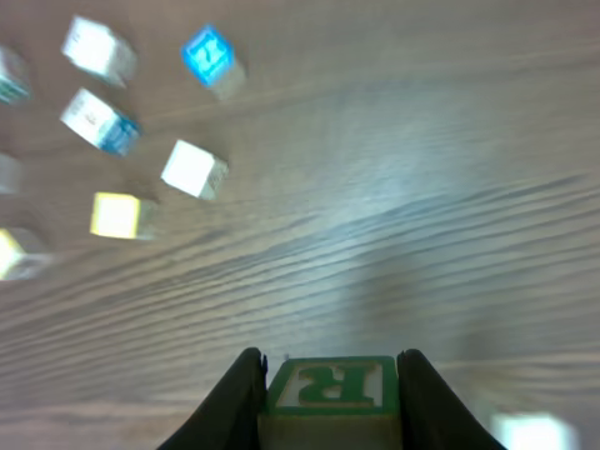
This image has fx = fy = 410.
(1) Is the breadth of the pale wooden cube near (194, 173) smaller than 8 centimetres? Reply YES or NO.
Solution: YES
(2) Quick one: depth of the pale wooden cube near (194, 173)? (Unit: cm) Roughly is fine.
Solution: 29 centimetres
